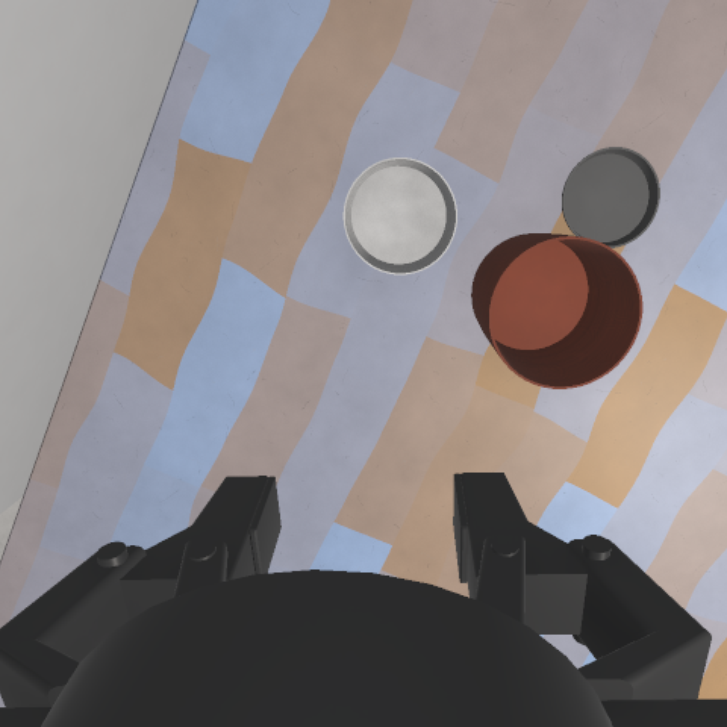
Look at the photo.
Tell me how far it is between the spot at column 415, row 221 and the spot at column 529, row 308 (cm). 12.1
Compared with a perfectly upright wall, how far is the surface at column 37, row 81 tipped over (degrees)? 0
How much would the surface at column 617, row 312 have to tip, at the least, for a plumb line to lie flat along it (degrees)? 1
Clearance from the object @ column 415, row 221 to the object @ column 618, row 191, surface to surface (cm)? 9.1
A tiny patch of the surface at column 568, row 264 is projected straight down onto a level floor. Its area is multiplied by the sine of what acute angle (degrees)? 89
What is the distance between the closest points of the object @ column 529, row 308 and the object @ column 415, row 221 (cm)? 3.6
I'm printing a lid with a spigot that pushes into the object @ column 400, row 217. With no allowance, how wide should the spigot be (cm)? 7.9
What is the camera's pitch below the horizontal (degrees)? 75
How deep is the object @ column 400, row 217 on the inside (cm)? 6.5
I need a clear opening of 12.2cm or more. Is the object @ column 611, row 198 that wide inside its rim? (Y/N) N
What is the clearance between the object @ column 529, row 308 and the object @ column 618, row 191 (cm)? 0.6
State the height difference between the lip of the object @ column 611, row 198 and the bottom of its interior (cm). 1.1
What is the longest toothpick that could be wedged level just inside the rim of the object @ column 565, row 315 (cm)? 10.2
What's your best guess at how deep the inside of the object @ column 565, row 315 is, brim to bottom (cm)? 10.3
